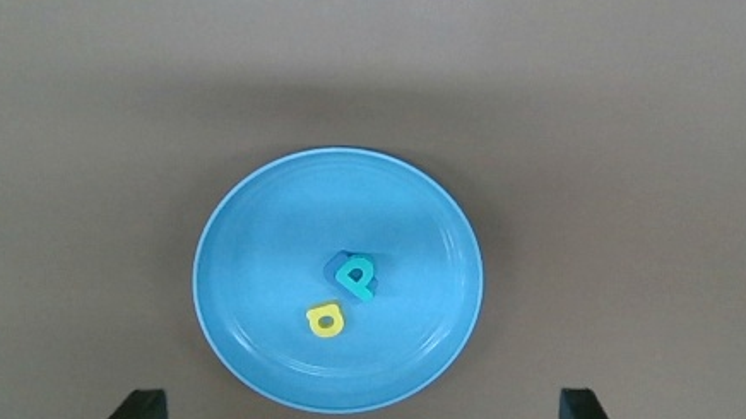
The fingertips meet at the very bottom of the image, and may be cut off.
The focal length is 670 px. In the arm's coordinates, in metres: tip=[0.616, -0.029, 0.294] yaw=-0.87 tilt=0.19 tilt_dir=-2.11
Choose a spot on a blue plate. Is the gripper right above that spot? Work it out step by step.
Blue plate: pixel (317, 209)
Going straight down, the gripper lands at: (363, 128)
Gap right in the image ≈ -0.034 m
Gap up in the image ≈ -0.055 m
Image right, in the arm's axes = (cos(yaw), sin(yaw)) = (cos(-0.87), sin(-0.87)) = (0.645, -0.764)
Image up, in the arm's axes = (-sin(yaw), cos(yaw)) = (0.764, 0.645)
Move = gap right × image right + gap up × image up = -0.034 × (0.645, -0.764) + (-0.055) × (0.764, 0.645) = (-0.064, -0.009) m
Goal = tip + move = (0.616, -0.029) + (-0.064, -0.009) = (0.552, -0.038) m
Distance to move = √((-0.064)² + (-0.009)²) = 0.065 m
Lined up (within 0.02 m)? 0.065 ≥ 0.02, so no
